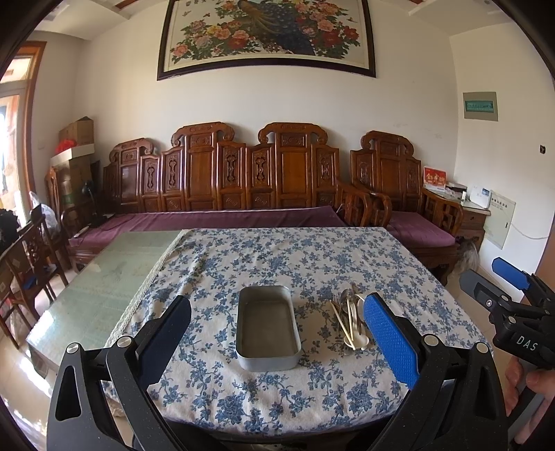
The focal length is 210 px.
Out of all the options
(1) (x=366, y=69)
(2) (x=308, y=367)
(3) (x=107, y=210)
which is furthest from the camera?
(3) (x=107, y=210)

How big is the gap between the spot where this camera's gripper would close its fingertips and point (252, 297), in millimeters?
421

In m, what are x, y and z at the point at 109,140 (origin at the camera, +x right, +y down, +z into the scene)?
(-1.579, -0.904, 1.394)

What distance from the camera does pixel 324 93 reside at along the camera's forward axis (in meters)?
1.36

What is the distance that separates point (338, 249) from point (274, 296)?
1.232 ft

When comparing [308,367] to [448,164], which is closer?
[308,367]

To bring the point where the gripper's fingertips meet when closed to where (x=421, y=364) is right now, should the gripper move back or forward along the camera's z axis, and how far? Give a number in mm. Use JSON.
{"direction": "back", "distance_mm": 74}

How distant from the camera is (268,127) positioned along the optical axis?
1440 mm

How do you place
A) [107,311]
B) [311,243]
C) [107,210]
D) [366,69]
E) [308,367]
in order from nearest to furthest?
[308,367] → [107,311] → [311,243] → [366,69] → [107,210]

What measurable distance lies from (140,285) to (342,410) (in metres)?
0.65

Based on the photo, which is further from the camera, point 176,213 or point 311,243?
point 176,213

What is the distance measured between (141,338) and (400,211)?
187.1 cm

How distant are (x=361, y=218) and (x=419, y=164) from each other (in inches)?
39.55

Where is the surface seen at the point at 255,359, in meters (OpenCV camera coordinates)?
(-0.038, 0.218, 0.331)

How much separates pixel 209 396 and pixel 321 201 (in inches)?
58.34

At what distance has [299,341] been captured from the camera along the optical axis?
0.37 meters

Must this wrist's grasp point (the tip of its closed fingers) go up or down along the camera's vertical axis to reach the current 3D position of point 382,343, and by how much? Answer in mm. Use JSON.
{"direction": "down", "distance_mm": 19}

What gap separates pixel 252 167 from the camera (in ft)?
4.98

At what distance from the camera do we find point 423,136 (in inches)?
56.99

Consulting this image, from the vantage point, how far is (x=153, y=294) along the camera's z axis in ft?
1.75

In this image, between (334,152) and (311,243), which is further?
(334,152)

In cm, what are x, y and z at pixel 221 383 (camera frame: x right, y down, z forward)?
(-10.4, 27.8, 32.2)

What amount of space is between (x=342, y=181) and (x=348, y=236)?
695mm

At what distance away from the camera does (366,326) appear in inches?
17.65

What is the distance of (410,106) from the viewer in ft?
4.42

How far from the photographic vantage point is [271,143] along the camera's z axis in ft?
4.87

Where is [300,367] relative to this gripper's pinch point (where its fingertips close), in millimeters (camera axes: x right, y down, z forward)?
(47, 224, 233)
